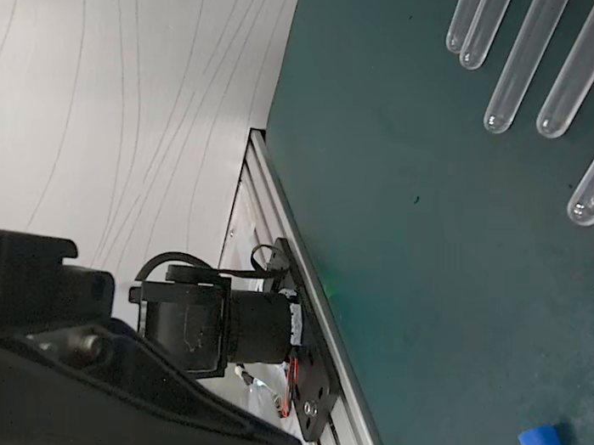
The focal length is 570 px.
* **depth order the surface at x=521, y=371 vs the surface at x=159, y=302 - farther:** The surface at x=159, y=302
* **camera distance difference the surface at x=76, y=138 vs the surface at x=336, y=129:** 19 centimeters
* **the surface at x=44, y=98 depth estimate:** 66 centimeters
* **the surface at x=578, y=328 range from camera:** 24 centimeters
* **the surface at x=336, y=129 to the surface at x=578, y=328 straight line:** 30 centimeters
* **straight-line distance the surface at x=213, y=33 to the surface at x=76, y=138:** 20 centimeters
